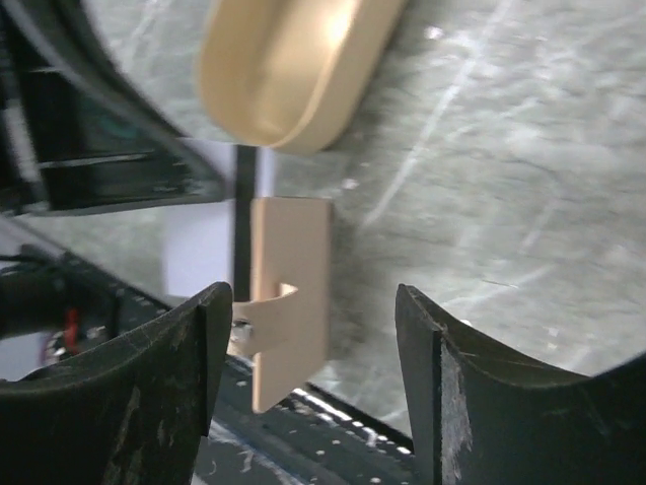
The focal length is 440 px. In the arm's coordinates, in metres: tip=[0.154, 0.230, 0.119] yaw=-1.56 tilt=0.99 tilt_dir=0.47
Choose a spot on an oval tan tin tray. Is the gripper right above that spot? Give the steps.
Oval tan tin tray: pixel (291, 53)
Where the gripper would land: (435, 270)
Error right in the image: about -0.095 m
Error up in the image: about 0.137 m
Image right, in the arm's axes = (cos(yaw), sin(yaw)) = (cos(-1.56), sin(-1.56)) = (0.011, -1.000)
Image up, in the arm's axes = (-sin(yaw), cos(yaw)) = (1.000, 0.011)
Move = error right * image right + error up * image up = -0.095 * (0.011, -1.000) + 0.137 * (1.000, 0.011) = (0.136, 0.097) m
Target = tip + move = (0.154, 0.230) + (0.136, 0.097) = (0.290, 0.327) m
Distance to move = sqrt(0.136^2 + 0.097^2) = 0.167 m
Lined up (within 0.02 m)? 0.167 >= 0.02, so no
